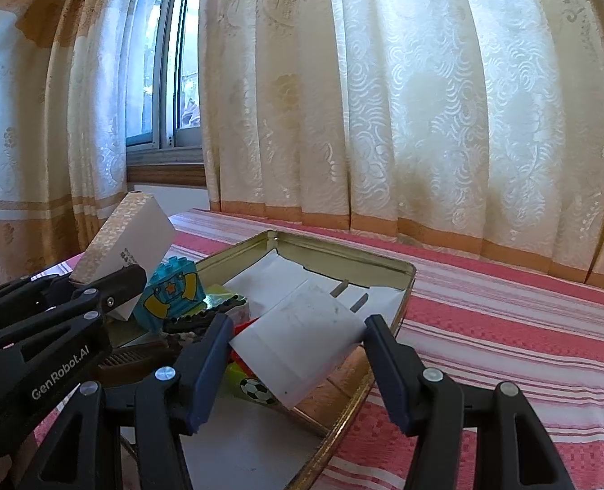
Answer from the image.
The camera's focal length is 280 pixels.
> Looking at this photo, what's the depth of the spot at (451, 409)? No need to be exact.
approx. 56 millimeters
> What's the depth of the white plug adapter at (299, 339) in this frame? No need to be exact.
approx. 103 millimeters
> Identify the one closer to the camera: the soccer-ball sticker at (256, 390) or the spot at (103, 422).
the spot at (103, 422)
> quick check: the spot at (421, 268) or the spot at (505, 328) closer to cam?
the spot at (505, 328)
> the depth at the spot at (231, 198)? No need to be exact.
approx. 600 millimeters
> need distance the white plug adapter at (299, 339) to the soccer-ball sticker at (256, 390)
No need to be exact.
approx. 90 millimeters
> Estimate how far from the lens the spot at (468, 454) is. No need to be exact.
approx. 121 millimeters
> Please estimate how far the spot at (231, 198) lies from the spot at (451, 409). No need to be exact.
approx. 598 millimeters
